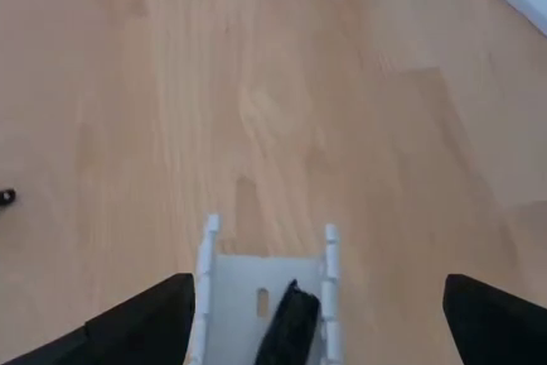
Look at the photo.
Teleop check: in the wrist view, should I jog up or down to line up with the small dark plug at pixel column 289, row 331, and how far? A rough figure will do. Answer: down by 43 mm
Along the approach direction, how far must the gripper still advance to reach the white slotted channel at pixel column 265, row 274? A rough figure will do. Answer: approximately 68 mm
how much further forward from the gripper tips to the small dark plug at pixel column 289, row 331
A rough figure will do. Answer: approximately 44 mm
My fingers vs the white slotted channel at pixel column 265, row 274: how far apart, left to right? A rough figure will do. Answer: left by 21 mm
